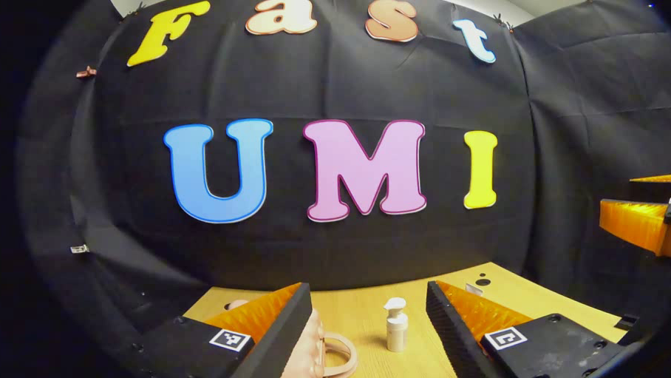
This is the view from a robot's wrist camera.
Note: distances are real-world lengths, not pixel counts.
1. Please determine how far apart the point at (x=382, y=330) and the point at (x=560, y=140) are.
1104 millimetres
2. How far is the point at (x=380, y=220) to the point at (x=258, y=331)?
649 millimetres
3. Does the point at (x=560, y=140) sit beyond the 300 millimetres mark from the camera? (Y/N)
Y
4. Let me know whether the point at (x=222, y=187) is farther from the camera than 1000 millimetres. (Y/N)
N
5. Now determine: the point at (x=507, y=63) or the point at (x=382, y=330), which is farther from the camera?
The point at (x=507, y=63)
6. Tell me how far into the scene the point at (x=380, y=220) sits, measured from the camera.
709 millimetres
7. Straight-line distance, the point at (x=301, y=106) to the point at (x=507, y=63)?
1037 millimetres
